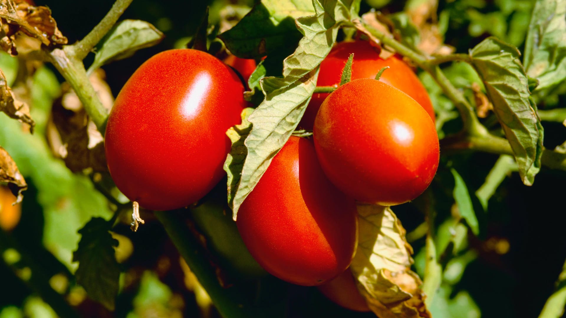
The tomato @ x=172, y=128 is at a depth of 8.8 inches.
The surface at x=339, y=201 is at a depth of 9.1 inches.
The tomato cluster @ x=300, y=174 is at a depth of 8.9 inches.
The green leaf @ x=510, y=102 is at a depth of 9.4 inches.
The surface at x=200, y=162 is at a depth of 9.0 inches.
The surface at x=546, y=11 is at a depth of 10.8 inches.
